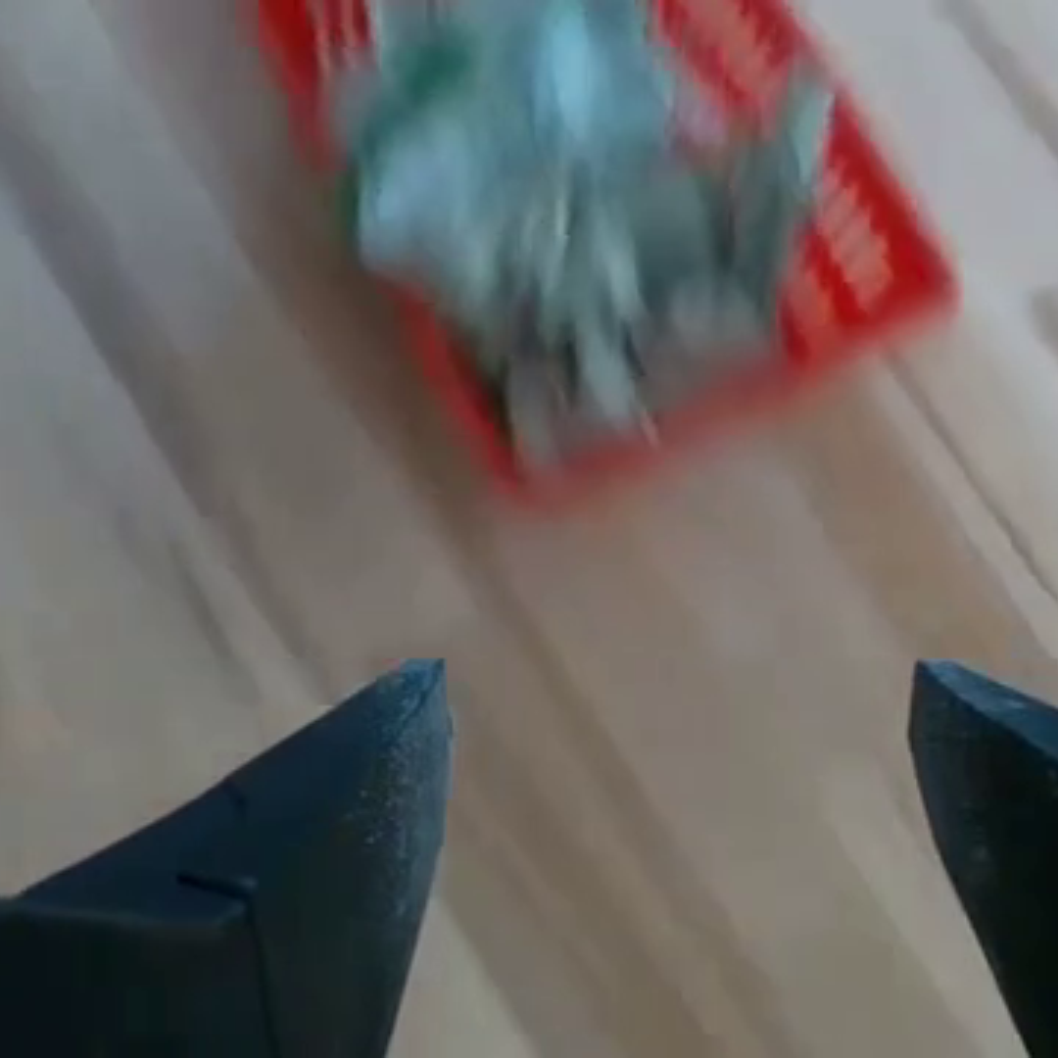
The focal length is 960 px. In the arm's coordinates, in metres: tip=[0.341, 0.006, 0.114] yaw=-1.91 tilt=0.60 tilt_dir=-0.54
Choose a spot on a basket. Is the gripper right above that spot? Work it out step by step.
Basket: at (603, 218)
Spot straight below the gripper: (573, 724)
Error right in the picture: about 0.001 m
Error up in the picture: about 0.111 m
Picture right, in the arm's axes = (cos(yaw), sin(yaw)) = (cos(-1.91), sin(-1.91)) = (-0.333, -0.943)
Picture up, in the arm's axes = (-sin(yaw), cos(yaw)) = (0.943, -0.333)
Move = error right * picture right + error up * picture up = 0.001 * (-0.333, -0.943) + 0.111 * (0.943, -0.333) = (0.104, -0.038) m
Target = tip + move = (0.341, 0.006) + (0.104, -0.038) = (0.445, -0.032) m
Length of the move = sqrt(0.104^2 + (-0.038)^2) = 0.111 m
Lined up (within 0.02 m)? 0.111 >= 0.02, so no
